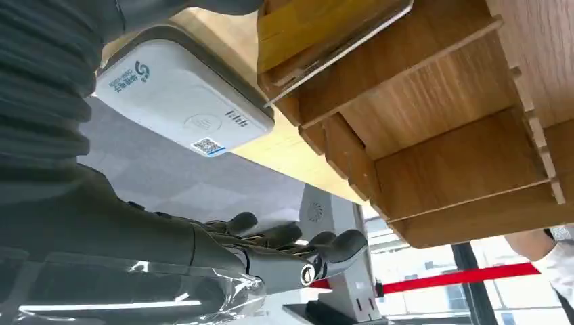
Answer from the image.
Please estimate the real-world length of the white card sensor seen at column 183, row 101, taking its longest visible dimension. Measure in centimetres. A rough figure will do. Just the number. 12
